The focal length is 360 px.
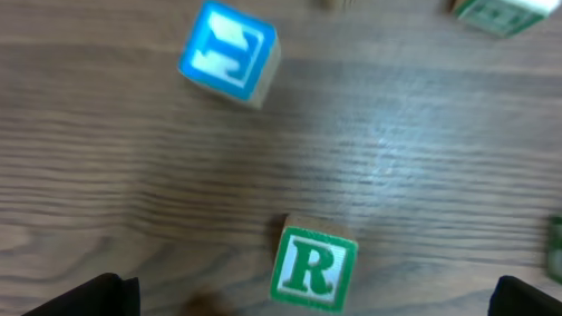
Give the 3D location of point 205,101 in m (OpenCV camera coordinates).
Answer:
(-0.035, -0.026, 0.172)

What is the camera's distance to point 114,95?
0.575ft

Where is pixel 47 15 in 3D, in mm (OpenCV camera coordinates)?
(-110, -68, 177)

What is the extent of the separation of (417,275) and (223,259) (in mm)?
92

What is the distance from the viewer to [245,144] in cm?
17.1

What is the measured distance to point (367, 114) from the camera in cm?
16.7

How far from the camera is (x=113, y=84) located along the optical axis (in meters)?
0.17

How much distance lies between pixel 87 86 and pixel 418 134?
15.7 centimetres

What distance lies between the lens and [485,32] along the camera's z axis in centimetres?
16.3

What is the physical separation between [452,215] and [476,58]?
7.4 centimetres

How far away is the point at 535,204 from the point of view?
0.528 ft

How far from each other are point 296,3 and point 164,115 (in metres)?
0.08

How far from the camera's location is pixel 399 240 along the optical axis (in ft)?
0.54

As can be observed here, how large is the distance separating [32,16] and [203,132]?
0.10m

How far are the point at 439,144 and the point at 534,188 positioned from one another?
49 millimetres

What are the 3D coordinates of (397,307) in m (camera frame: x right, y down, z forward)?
(0.055, 0.071, 0.166)

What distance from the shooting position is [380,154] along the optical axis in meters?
0.17

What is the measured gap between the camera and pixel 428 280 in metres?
0.17
